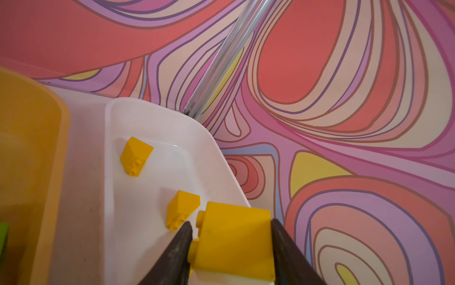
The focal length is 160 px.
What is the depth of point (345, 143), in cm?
29.0
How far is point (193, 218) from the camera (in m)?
0.227
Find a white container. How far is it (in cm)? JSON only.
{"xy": [187, 165], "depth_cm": 29.6}
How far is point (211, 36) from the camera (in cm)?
38.4
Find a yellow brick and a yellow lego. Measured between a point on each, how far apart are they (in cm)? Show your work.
Yellow brick: pixel (185, 202), depth ≈ 19.8 cm
Yellow lego: pixel (233, 247), depth ≈ 7.6 cm
Offset in the image plane ≈ 6.1 cm
Depth offset = 19.8 - 7.6 = 12.2 cm
Total distance = √(offset in the image plane² + depth offset²) = √(6.1² + 12.2²) = 13.6 cm
